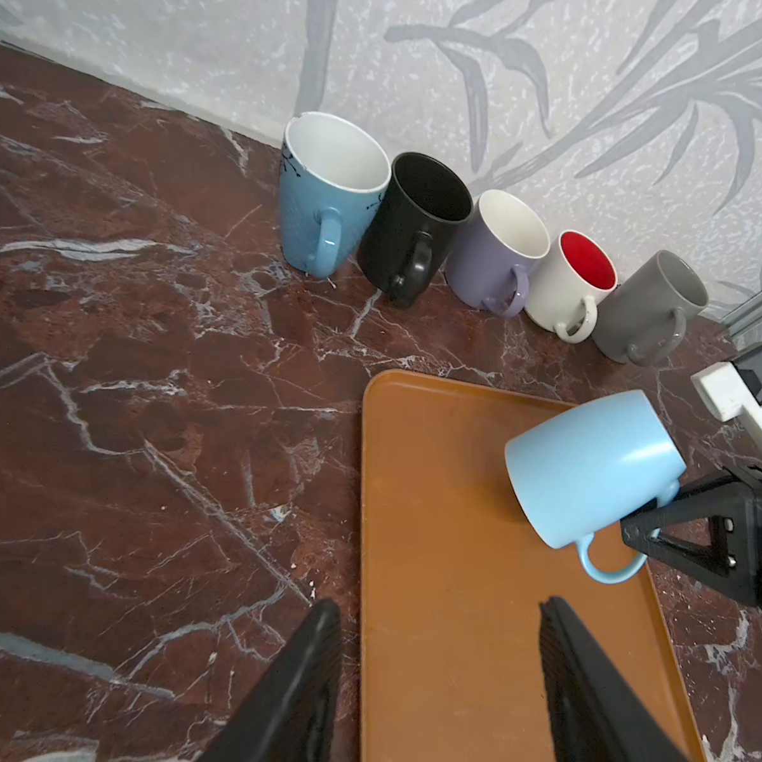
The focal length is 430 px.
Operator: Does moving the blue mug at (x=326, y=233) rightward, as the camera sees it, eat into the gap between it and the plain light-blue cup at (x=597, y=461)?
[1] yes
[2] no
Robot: [1]
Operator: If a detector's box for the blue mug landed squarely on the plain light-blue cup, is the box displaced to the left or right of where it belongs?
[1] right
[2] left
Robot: [1]
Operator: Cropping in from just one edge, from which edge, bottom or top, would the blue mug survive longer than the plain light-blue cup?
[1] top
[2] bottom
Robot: [2]
